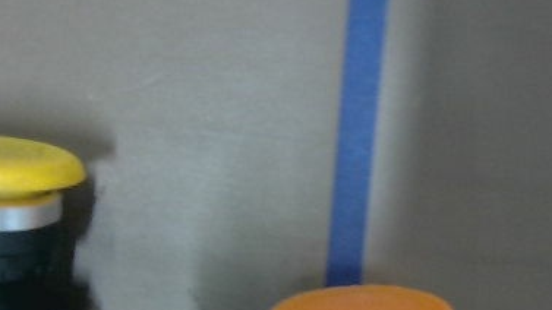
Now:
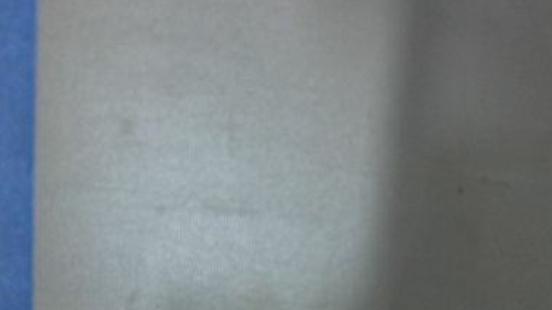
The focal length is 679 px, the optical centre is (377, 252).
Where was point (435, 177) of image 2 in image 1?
out of view
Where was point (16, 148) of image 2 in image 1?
[349, 221]
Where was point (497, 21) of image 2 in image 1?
out of view
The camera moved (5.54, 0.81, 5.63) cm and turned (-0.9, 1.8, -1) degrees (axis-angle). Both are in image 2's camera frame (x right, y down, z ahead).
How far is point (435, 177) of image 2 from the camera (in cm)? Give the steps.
Match in image 1: out of view, so can't triangulate
Depth: about 13.5 cm
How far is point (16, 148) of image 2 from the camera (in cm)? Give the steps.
Match in image 1: (349, 221)
Lens distortion: small
With the camera's turn undone = (349, 221) rotated by (0.9, -1.8, 1) degrees = (328, 210)
Disparity in x = 328 - 16 = 312 px
Pixels from centre = 328 - 377 = -49 px
Depth = (focal length * move right - pixels from centre * move ahead) / disparity = (679 * 5.54 - (-49) * 5.63) / 312 = (3761.66 - (-275.87)) / 312 = 4037.53 / 312 = 12.9 cm
